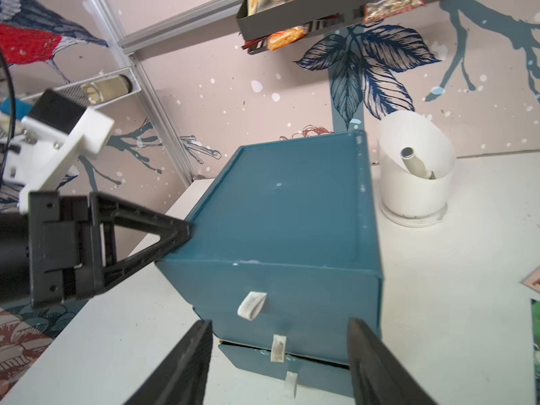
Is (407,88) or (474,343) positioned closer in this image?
(474,343)

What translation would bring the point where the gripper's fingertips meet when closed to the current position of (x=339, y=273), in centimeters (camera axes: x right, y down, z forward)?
(4.5, -0.4, 6.1)

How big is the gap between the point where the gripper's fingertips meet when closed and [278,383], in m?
0.27

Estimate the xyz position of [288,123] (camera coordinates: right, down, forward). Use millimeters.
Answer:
(58, -227, 698)

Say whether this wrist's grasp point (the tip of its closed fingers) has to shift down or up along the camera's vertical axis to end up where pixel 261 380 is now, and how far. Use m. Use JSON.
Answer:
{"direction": "down", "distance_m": 0.177}

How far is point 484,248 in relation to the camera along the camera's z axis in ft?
1.22

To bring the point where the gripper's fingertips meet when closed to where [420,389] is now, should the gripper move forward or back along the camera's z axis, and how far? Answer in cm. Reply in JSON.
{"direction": "back", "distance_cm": 3.6}

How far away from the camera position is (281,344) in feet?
0.75

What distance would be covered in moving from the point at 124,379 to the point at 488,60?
930 millimetres

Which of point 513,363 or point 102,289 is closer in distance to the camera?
point 102,289

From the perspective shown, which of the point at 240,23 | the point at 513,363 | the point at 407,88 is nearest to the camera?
the point at 513,363

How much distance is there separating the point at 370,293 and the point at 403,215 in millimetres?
337

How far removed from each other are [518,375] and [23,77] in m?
0.94

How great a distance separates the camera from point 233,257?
18.4cm

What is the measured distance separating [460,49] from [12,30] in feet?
3.16

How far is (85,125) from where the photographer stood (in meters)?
0.18

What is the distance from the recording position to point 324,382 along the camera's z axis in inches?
10.57

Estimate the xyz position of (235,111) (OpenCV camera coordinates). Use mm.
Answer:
(-107, -268, 720)

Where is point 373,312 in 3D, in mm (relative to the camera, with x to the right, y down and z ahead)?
(78, 77, 169)

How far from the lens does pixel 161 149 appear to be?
2.624 feet

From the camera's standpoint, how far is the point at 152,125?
764 millimetres

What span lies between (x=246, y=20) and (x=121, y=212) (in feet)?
1.30

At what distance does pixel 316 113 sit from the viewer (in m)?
0.66

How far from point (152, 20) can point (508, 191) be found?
92.6 centimetres

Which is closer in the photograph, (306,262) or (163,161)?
(306,262)

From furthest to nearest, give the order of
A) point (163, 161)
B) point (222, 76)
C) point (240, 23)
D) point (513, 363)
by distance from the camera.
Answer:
point (163, 161)
point (222, 76)
point (240, 23)
point (513, 363)

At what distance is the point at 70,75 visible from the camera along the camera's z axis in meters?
0.56
